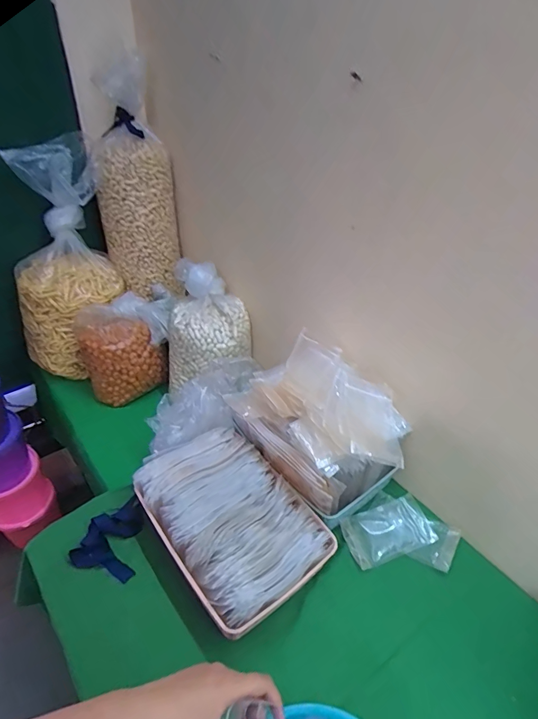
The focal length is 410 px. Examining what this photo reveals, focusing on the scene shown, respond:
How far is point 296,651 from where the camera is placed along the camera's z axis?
23.86 inches

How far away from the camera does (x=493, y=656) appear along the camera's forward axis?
0.601 meters

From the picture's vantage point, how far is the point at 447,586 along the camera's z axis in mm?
660

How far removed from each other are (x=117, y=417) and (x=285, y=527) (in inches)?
41.42

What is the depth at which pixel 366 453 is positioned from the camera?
2.083ft

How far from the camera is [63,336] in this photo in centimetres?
112.1

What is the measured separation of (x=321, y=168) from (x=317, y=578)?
904mm

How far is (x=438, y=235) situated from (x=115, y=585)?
873 millimetres

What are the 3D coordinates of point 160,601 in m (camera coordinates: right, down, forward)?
(-0.180, 0.401, 0.662)

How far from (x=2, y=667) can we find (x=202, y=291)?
115.1cm

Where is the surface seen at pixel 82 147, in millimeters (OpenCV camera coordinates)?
(-487, -552, 1119)

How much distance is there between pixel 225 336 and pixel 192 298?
13.4 cm

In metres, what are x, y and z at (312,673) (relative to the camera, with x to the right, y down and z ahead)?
(0.066, 0.469, 0.586)

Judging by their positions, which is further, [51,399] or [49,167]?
[51,399]

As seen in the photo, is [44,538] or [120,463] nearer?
[44,538]

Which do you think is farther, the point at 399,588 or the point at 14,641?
the point at 14,641

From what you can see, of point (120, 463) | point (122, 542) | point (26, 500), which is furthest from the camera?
point (120, 463)

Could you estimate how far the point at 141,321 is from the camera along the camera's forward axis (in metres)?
1.068

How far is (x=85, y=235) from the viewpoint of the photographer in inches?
45.33

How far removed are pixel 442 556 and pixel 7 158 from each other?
130.6 centimetres

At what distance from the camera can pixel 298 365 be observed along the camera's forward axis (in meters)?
0.769

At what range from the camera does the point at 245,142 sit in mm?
1038

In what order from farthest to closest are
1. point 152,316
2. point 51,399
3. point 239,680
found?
point 51,399 > point 152,316 > point 239,680
